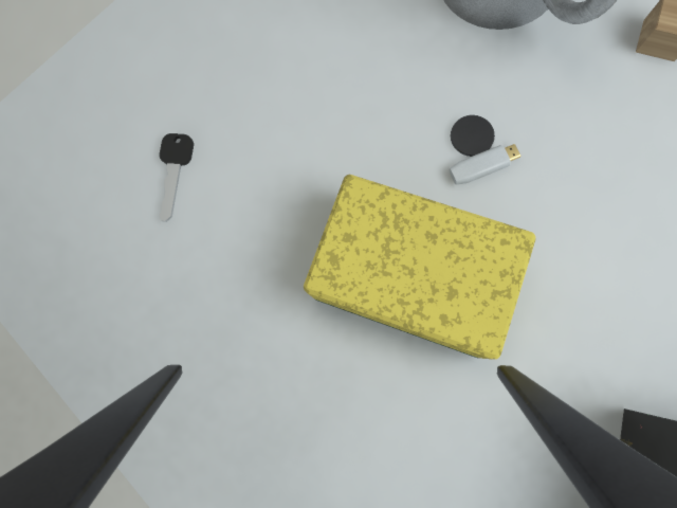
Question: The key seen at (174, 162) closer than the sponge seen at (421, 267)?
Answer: No

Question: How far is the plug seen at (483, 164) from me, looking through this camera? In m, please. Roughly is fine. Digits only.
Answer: 0.26

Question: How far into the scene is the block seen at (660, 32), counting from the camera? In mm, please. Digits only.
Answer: 255

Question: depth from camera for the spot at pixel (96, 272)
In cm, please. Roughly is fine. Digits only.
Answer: 27

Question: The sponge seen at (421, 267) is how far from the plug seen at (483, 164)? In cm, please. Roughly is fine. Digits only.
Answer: 8

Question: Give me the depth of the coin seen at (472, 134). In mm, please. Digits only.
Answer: 270

